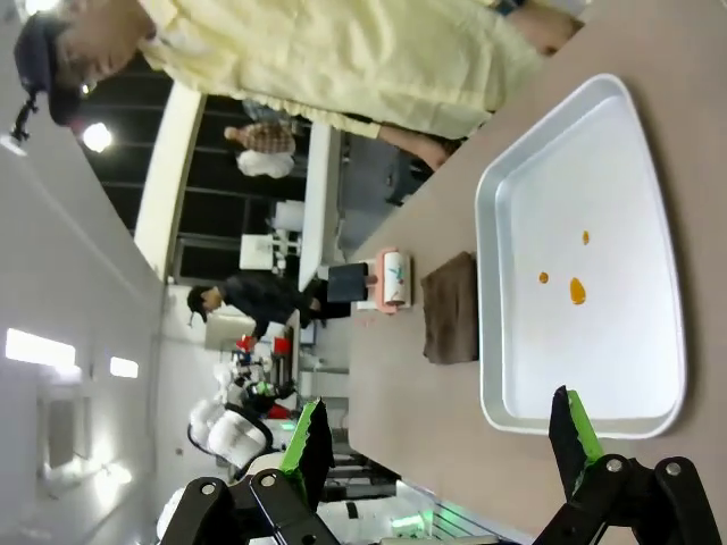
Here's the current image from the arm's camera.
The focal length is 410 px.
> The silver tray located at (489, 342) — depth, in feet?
1.7 feet
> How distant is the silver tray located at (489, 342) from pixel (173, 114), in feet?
22.2 feet
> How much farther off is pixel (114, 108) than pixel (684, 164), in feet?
16.4 feet
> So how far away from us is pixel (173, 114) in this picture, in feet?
19.1 feet
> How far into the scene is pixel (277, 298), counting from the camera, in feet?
7.4 feet
